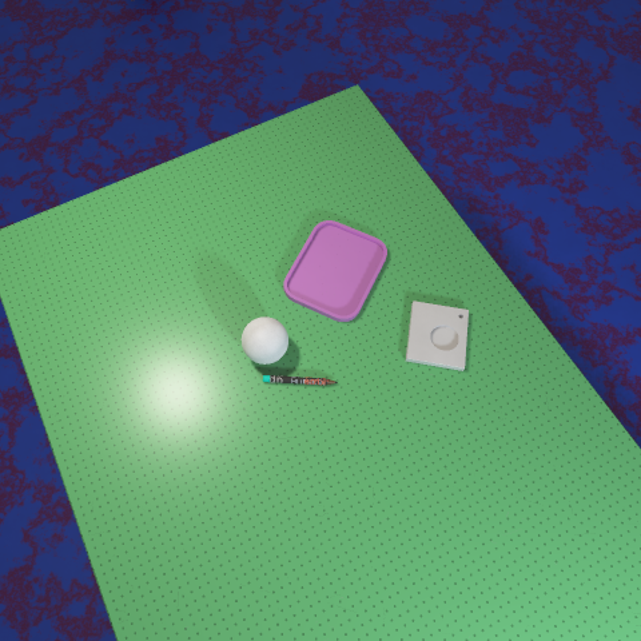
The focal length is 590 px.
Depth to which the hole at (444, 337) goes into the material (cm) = 0.5
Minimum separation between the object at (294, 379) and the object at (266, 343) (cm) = 1.5
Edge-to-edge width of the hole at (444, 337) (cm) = 3.7
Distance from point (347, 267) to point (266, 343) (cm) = 18.4
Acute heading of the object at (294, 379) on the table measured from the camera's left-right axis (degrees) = 2
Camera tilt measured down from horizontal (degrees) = 65
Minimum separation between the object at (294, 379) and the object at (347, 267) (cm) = 8.4
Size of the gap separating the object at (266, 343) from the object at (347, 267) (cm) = 5.2
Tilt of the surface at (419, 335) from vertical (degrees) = 90
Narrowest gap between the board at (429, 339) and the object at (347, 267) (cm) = 5.8
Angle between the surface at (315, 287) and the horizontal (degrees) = 0
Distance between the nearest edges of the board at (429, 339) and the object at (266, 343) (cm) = 15.3
